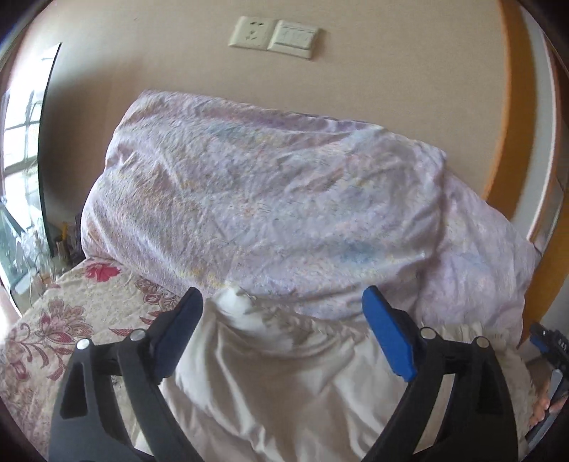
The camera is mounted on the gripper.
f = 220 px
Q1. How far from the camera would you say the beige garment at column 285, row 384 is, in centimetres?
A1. It's roughly 14.7 cm from the lens.

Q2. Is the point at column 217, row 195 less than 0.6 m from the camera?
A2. yes

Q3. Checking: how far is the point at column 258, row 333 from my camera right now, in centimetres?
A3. The camera is 17.3 cm from the point at column 258, row 333.

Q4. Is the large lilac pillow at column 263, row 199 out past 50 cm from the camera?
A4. no

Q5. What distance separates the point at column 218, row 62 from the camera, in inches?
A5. It's roughly 13.5 in from the lens.

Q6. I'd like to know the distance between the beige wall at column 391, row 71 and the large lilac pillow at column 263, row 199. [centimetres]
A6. 37.5 cm

